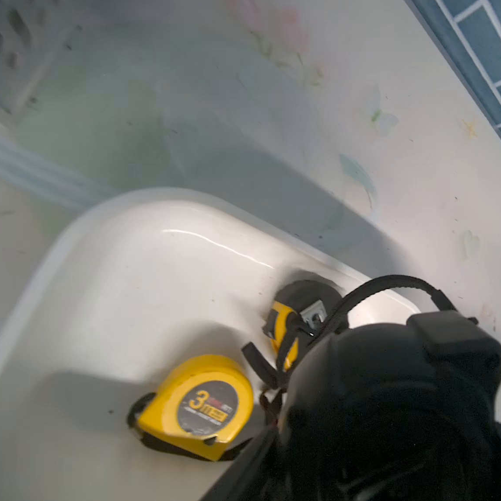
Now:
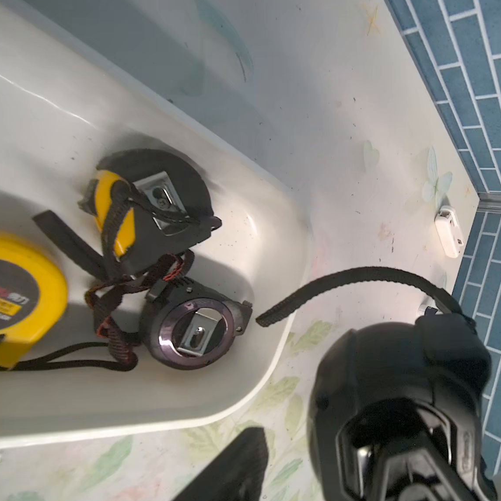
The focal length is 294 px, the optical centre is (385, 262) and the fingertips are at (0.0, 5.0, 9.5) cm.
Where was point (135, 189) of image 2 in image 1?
[301, 318]
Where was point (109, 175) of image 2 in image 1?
[285, 308]
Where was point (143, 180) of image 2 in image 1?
[306, 309]
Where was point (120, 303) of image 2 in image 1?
[281, 403]
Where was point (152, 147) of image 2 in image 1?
[309, 276]
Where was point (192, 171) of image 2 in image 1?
[336, 294]
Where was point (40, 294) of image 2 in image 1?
[238, 404]
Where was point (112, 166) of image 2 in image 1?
[287, 302]
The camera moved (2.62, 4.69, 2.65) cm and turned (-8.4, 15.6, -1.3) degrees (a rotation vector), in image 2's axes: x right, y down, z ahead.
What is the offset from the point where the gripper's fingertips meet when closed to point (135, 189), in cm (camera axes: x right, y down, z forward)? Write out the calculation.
Match in image 1: (301, 318)
Lens distortion: small, but non-square pixels can throw off triangulation
Estimated depth ≈ 17.7 cm
Right of the camera ≈ -15.0 cm
Down from the camera ≈ -4.2 cm
Offset = (right, down, depth) - fingertips = (-15.0, -4.2, 17.7) - (0.0, 5.0, 9.5) = (-15.0, -9.2, 8.2) cm
Would the fingertips close on that exact spot? no
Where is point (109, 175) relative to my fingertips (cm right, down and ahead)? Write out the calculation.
Match in image 1: (285, 308)
Lens distortion: small, but non-square pixels can throw off triangulation
Estimated depth ≈ 17.2 cm
Right of the camera ≈ -16.1 cm
Down from the camera ≈ -4.8 cm
Offset = (right, down, depth) - fingertips = (-16.1, -4.8, 17.2) - (0.0, 5.0, 9.5) = (-16.1, -9.8, 7.7) cm
Would the fingertips close on that exact spot? no
